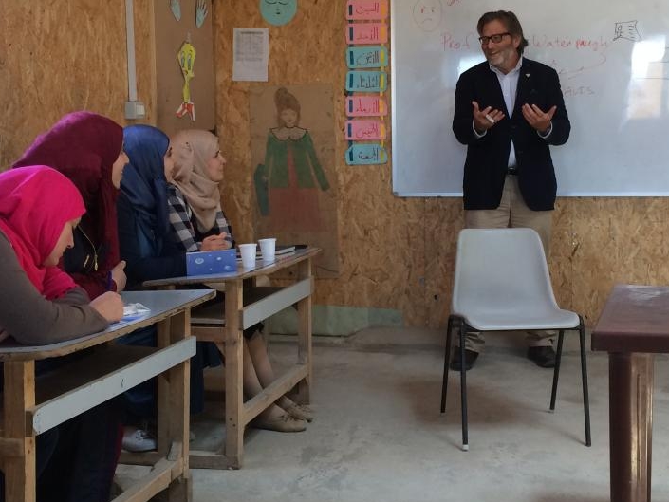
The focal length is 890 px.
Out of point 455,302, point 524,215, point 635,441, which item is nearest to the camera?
point 635,441

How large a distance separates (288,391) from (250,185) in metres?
1.86

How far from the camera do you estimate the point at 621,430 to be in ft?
6.47

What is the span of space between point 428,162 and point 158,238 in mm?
2065

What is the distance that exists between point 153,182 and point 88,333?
1226mm

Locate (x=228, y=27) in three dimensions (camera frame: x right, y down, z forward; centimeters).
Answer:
(-60, -127, 504)

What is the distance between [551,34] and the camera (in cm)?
454

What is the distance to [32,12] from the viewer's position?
3.42 meters

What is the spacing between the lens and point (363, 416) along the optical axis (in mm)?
3590

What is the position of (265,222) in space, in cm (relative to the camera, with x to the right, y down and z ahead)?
(-40, -17, 514)

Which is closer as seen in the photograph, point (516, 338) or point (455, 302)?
point (455, 302)

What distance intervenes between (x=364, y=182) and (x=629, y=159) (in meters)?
1.43

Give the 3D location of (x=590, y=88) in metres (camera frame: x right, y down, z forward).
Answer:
(1.33, -0.84, 4.51)

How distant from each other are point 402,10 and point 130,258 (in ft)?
8.11

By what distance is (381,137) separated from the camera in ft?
16.0

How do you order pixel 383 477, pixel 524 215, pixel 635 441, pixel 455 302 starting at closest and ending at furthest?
pixel 635 441 → pixel 383 477 → pixel 455 302 → pixel 524 215

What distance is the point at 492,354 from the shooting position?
4539mm

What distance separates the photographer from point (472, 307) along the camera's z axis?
361 centimetres

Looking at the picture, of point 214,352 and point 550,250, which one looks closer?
point 214,352

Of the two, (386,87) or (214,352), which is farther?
(386,87)

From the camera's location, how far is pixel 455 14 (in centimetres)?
467

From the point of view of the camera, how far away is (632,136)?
448 cm

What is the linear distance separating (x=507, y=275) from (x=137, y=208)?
1.52 meters
